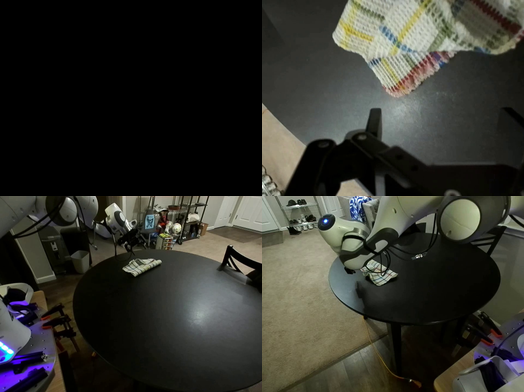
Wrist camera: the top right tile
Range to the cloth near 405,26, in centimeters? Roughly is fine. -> I'd estimate 19 centimeters.
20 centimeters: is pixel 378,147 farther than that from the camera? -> No
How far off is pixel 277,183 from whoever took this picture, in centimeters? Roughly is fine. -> It's 335 centimeters away.
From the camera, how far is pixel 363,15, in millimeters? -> 215 millimeters, roughly.
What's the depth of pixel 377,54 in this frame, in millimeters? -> Depth: 222 millimeters.
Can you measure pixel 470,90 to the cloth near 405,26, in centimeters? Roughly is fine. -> The distance is about 9 centimeters.
